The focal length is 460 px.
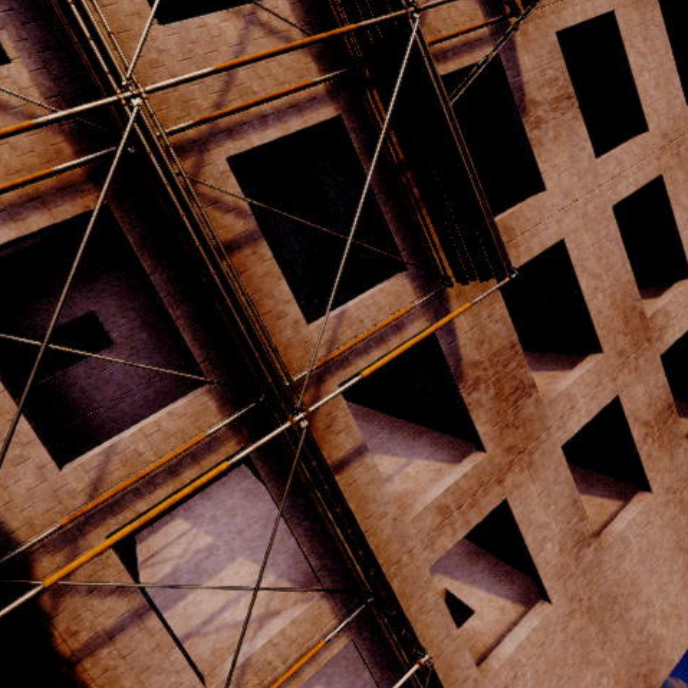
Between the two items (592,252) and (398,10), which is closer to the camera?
(398,10)

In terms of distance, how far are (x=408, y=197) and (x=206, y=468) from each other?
5.56 m

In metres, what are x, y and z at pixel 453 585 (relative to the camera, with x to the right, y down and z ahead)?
(2.84, 6.31, 12.42)

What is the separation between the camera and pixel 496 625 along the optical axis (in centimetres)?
1093

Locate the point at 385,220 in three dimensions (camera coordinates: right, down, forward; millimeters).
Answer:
(727, -2208, 8108)

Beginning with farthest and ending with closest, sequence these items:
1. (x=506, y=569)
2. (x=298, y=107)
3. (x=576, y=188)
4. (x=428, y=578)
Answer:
(x=506, y=569) → (x=576, y=188) → (x=428, y=578) → (x=298, y=107)

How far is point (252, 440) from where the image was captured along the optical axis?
23.5 feet

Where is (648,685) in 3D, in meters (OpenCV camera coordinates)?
(7.53, 8.45, 12.01)

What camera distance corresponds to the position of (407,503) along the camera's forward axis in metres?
9.66

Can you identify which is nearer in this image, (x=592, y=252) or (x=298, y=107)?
(x=298, y=107)

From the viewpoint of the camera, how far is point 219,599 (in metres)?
9.44

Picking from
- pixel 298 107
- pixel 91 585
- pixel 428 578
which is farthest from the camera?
pixel 428 578

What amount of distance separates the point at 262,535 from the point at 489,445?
5.61 meters

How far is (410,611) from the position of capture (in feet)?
28.4

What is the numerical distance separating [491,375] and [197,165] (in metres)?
6.63

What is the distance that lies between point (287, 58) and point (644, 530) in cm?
1314

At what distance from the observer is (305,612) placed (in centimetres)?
769

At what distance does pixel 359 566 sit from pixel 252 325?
14.7 ft

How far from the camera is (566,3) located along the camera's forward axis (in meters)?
9.91

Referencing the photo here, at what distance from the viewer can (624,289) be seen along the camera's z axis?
1109 centimetres

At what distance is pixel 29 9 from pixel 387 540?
9533mm

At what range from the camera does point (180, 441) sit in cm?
667

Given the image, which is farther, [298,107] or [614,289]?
[614,289]
